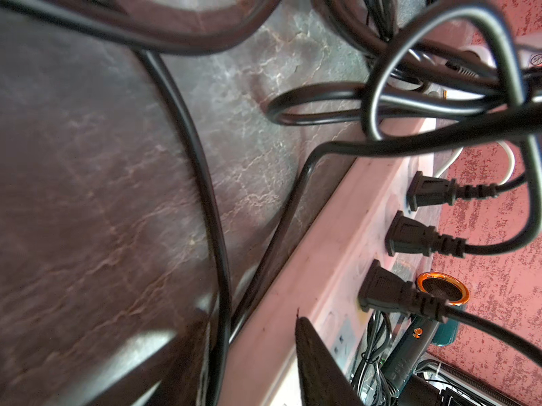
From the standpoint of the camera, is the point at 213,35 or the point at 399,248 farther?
the point at 399,248

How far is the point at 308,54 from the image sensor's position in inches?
4.43

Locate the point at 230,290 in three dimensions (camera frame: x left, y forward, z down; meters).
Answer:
(0.018, 0.100, 0.036)

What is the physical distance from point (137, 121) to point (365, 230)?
0.376 feet

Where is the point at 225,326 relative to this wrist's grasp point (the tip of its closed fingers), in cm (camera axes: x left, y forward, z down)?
(1.2, 0.2, 0.0)

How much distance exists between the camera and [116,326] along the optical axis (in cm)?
6.9

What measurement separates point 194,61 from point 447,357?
37.48 inches

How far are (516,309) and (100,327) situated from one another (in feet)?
2.665

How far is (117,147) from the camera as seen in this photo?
0.060m

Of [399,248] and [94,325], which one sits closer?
[94,325]

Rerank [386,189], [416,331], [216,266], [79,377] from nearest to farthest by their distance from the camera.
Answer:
[79,377]
[216,266]
[386,189]
[416,331]

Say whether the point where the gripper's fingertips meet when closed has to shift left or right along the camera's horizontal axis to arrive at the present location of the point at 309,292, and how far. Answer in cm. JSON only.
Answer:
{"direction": "right", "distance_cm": 2.5}

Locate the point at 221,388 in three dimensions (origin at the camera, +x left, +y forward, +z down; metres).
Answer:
(0.020, 0.091, 0.070)

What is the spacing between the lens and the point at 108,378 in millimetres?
70

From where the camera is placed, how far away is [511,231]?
52.8 cm

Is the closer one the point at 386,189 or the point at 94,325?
the point at 94,325

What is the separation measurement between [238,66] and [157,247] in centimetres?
6.8

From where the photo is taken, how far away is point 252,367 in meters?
0.092

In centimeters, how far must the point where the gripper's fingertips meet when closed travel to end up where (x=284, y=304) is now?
1.8

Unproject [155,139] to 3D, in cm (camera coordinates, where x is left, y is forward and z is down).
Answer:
(3.6, 6.8, -1.8)

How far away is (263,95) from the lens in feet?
0.314

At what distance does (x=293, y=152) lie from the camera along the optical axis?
0.388 feet

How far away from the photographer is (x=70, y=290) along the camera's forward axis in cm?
5.8

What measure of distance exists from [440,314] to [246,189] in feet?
0.375

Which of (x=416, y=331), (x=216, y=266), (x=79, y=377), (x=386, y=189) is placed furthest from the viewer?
(x=416, y=331)

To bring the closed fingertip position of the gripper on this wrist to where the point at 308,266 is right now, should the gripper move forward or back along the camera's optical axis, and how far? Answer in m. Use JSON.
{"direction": "forward", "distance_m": 0.022}

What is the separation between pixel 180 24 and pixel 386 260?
6.63 inches
